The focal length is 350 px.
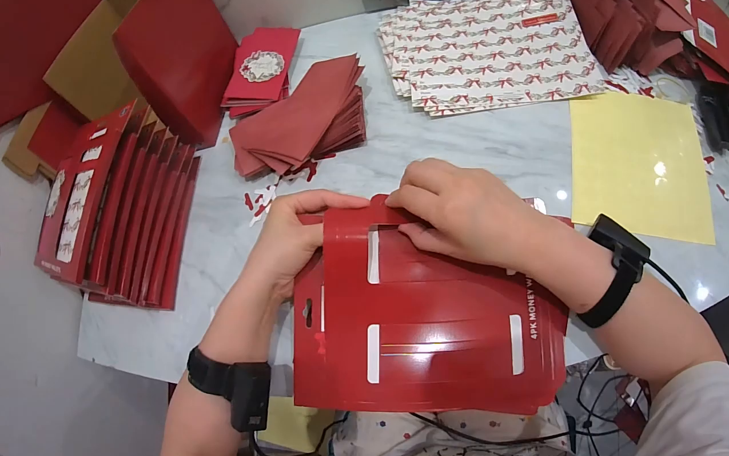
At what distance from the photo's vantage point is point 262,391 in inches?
10.64

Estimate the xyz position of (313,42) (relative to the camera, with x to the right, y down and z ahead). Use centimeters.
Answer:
(-8.9, -32.0, 54.8)

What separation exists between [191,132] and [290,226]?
10.65 inches

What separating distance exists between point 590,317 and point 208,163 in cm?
51.3

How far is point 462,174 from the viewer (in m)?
0.280

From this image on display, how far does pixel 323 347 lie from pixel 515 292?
7.46 inches

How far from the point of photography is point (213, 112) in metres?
0.498

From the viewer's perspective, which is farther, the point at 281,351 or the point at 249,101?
the point at 249,101

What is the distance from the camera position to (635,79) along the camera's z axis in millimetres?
370

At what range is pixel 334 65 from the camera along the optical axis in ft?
1.469

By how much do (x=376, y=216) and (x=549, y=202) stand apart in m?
0.187

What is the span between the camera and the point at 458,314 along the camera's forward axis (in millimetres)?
321

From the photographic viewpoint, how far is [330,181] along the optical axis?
0.416m

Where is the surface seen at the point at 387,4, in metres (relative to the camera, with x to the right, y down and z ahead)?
(0.043, -0.392, 0.531)

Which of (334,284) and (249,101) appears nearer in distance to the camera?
(334,284)

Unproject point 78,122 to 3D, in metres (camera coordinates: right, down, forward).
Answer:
(-0.456, -0.148, 0.404)

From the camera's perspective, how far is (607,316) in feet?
0.780

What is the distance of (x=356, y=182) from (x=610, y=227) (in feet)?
0.935

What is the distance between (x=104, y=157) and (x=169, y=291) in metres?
0.186

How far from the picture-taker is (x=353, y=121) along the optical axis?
1.314ft
